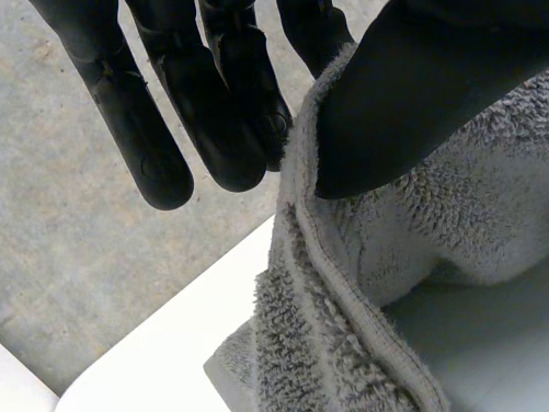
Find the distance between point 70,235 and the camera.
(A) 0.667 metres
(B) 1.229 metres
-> A
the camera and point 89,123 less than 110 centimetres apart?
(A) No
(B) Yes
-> B
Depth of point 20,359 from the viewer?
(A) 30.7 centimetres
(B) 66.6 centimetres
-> B
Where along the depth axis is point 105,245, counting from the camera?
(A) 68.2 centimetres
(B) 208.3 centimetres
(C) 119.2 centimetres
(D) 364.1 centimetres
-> A
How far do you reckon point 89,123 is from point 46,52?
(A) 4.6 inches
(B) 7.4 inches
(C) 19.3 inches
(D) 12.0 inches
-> A
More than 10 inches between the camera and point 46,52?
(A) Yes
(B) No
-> A
